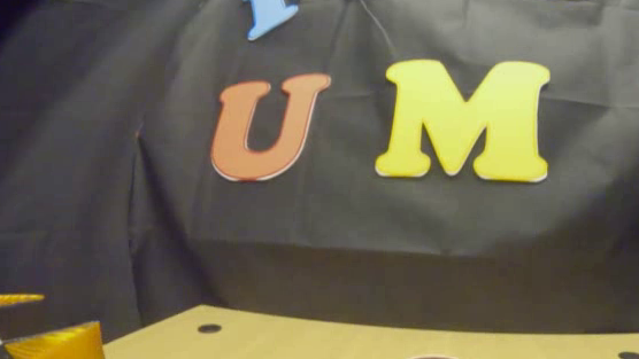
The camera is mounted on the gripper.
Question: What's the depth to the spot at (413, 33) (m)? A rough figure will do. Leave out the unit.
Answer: 0.80

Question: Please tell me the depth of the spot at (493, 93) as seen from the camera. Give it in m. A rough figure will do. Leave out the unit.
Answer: 0.68

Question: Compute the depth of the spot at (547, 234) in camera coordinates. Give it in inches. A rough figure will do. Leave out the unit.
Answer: 22

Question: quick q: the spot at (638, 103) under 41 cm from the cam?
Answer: no

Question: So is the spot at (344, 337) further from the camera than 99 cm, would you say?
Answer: no

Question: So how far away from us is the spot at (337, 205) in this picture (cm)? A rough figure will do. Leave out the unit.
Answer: 76

